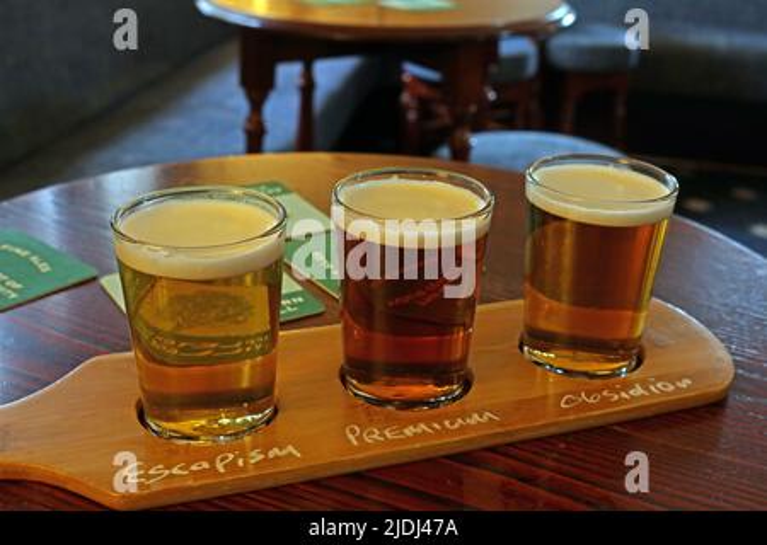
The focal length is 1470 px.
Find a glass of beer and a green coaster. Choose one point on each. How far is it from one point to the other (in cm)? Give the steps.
Glass of beer: pixel (201, 305), depth ~ 53.3 cm
Green coaster: pixel (287, 305), depth ~ 67.0 cm
Difference across the image ~ 2.2 cm
Depth difference = 67.0 - 53.3 = 13.7 cm
Straight-line distance = sqrt(difference across the image**2 + depth difference**2) = sqrt(2.2**2 + 13.7**2) = 13.9 cm
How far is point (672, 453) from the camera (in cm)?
57.0
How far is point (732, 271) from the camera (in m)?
0.718
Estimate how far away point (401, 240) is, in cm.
54.8
